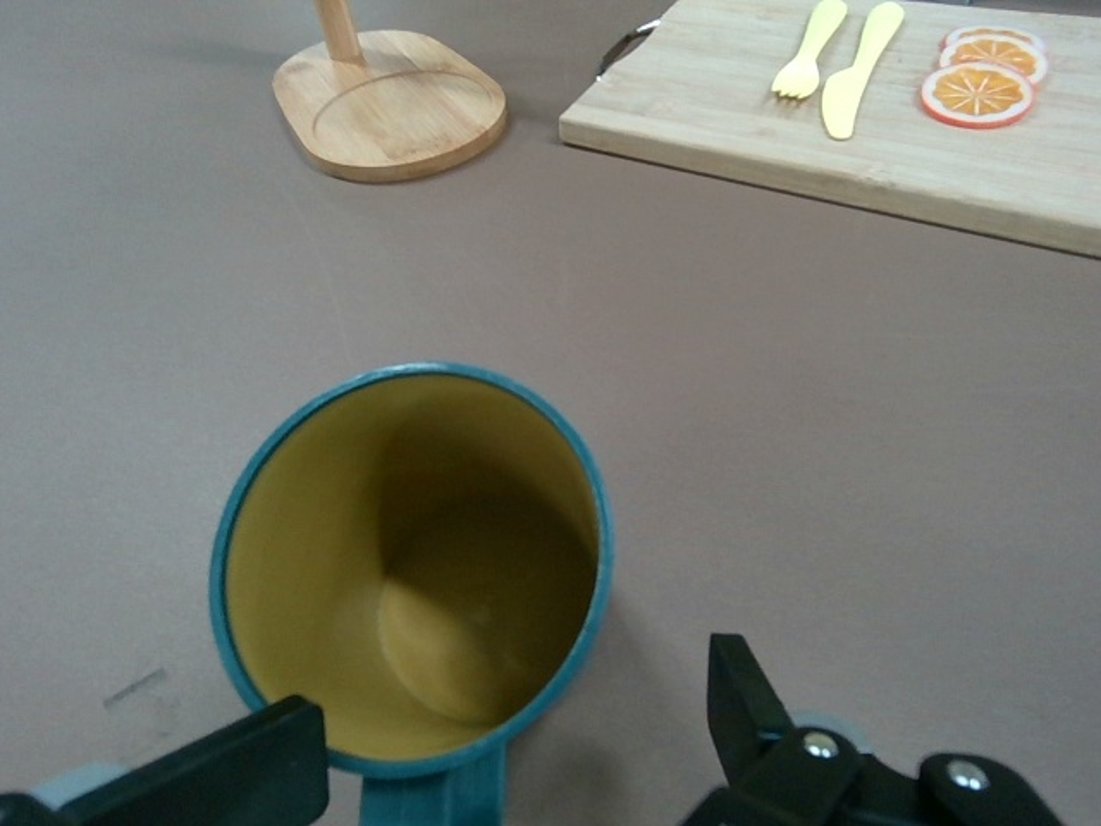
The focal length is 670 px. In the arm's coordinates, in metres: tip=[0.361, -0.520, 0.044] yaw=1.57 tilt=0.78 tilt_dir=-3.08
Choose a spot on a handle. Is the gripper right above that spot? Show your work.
Handle: pixel (465, 795)
Spot straight below the gripper: (535, 730)
Error right in the picture ~ -0.009 m
Error up in the picture ~ -0.029 m
Picture right, in the arm's axes = (cos(yaw), sin(yaw)) = (cos(1.57), sin(1.57)) = (0.001, 1.000)
Picture up, in the arm's axes = (-sin(yaw), cos(yaw)) = (-1.000, 0.001)
Move = error right * picture right + error up * picture up = -0.009 * (0.001, 1.000) + (-0.029) * (-1.000, 0.001) = (0.029, -0.009) m
New position = tip + move = (0.361, -0.520) + (0.029, -0.009) = (0.390, -0.529) m
Length of the move = sqrt(0.029**2 + (-0.009)**2) = 0.030 m
Lined up (within 0.02 m)? 0.030 >= 0.02, so no
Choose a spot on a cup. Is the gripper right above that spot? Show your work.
Cup: pixel (410, 568)
Spot straight below the gripper: (535, 730)
Error right in the picture ~ -0.044 m
Error up in the picture ~ 0.053 m
Picture right, in the arm's axes = (cos(yaw), sin(yaw)) = (cos(1.57), sin(1.57)) = (0.001, 1.000)
Picture up, in the arm's axes = (-sin(yaw), cos(yaw)) = (-1.000, 0.001)
Move = error right * picture right + error up * picture up = -0.044 * (0.001, 1.000) + 0.053 * (-1.000, 0.001) = (-0.053, -0.044) m
New position = tip + move = (0.361, -0.520) + (-0.053, -0.044) = (0.308, -0.564) m
Length of the move = sqrt((-0.053)**2 + (-0.044)**2) = 0.069 m
Lined up (within 0.02 m)? 0.069 >= 0.02, so no
